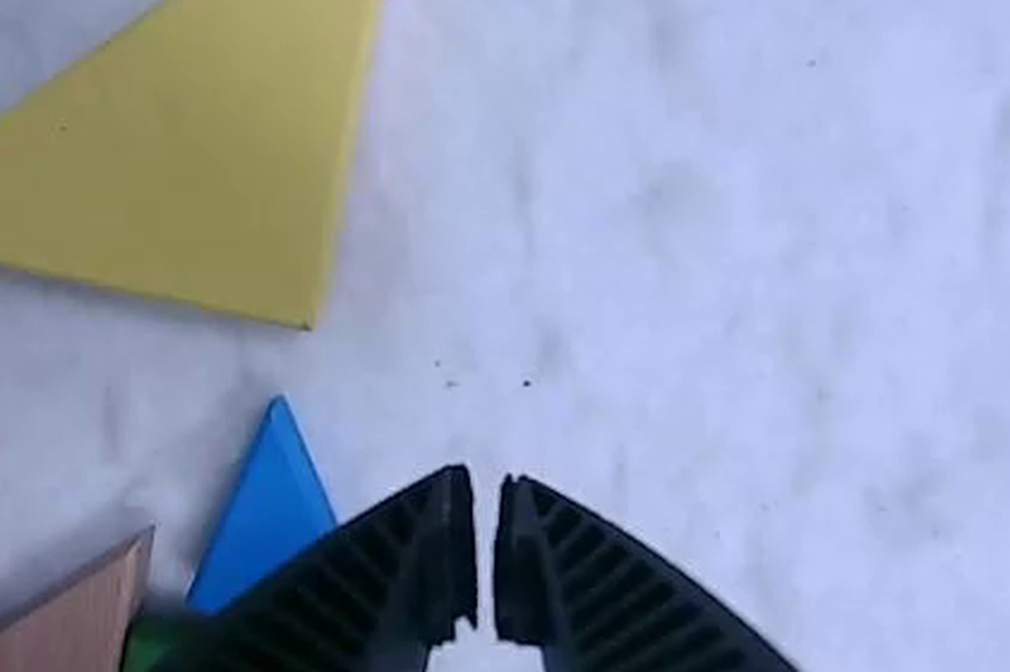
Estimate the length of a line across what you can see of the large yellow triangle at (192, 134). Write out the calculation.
Actual size ≈ 4.7 cm
Edges: (122, 33), (317, 313)
Apparent size = √((317 − 122)² + (313 − 33)²) = 341 px
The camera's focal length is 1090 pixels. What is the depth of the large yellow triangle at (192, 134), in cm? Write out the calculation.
Depth = focal length × actual size ÷ apparent size = 1090 × 4.7 ÷ 341 = 15.0 cm
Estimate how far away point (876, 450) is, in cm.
16.9
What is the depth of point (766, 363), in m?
0.167
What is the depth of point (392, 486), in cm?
17.0
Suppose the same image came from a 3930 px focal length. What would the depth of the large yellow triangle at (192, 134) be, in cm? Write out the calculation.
Depth = focal length × actual size ÷ apparent size = 3930 × 4.7 ÷ 341 = 54.2 cm
